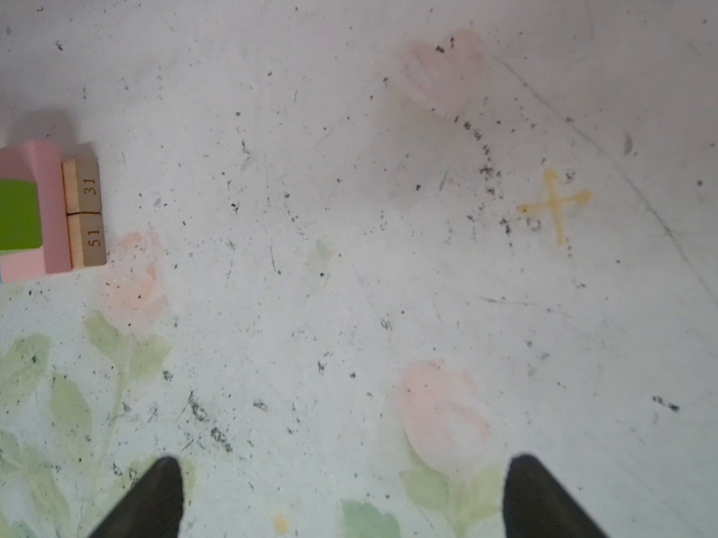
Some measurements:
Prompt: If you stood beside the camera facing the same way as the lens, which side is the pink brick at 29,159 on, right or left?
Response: left

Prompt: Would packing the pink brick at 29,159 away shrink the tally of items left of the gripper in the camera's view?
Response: yes

